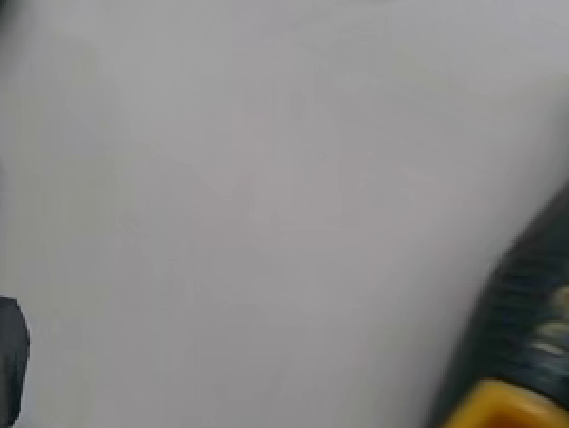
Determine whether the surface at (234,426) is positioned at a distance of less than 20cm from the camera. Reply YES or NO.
YES
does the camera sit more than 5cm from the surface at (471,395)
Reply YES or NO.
YES
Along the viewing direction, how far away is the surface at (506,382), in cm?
around 10.7cm
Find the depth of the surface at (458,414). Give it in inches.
around 4.2in
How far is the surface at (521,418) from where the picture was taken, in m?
around 0.104m
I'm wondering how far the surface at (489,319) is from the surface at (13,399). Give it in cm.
around 6.4cm
